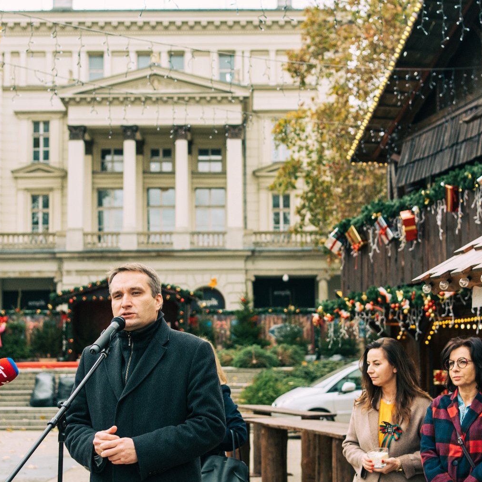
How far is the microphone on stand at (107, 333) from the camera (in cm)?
494.9
